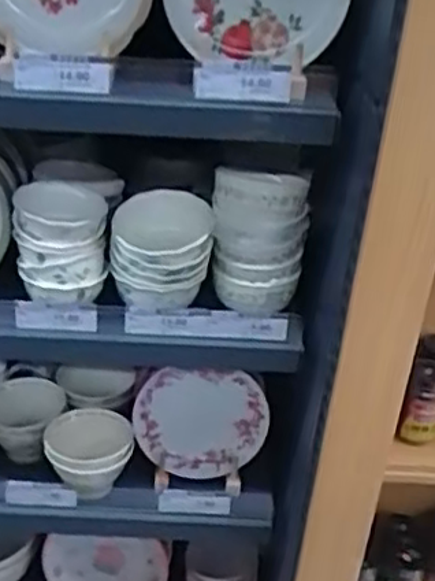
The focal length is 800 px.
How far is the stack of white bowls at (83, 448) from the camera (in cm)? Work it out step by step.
Endpoints: (43, 447), (134, 447)
Real size ≈ 13.7 cm
Apparent size = 134 - 43 = 91 px
Distance = focal length · real size / apparent size = 800 · 13.7 / 91 = 120.4 cm
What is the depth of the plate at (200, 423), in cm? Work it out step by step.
Endpoints: (132, 423), (270, 423)
Real size ≈ 21.3 cm
Apparent size = 270 - 132 = 138 px
Distance = focal length · real size / apparent size = 800 · 21.3 / 138 = 123.5 cm
